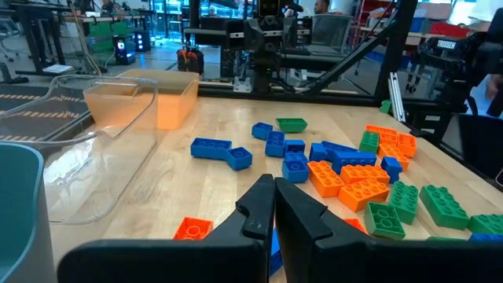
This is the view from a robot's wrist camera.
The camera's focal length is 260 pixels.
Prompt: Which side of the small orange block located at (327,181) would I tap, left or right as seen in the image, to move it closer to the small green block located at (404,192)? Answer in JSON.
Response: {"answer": "left"}

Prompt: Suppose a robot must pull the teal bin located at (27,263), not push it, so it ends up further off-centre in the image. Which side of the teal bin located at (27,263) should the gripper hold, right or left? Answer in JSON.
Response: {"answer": "left"}

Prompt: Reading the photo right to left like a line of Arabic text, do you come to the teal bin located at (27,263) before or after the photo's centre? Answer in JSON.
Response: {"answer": "after"}

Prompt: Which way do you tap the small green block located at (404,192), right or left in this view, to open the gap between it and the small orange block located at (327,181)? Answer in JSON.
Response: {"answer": "right"}

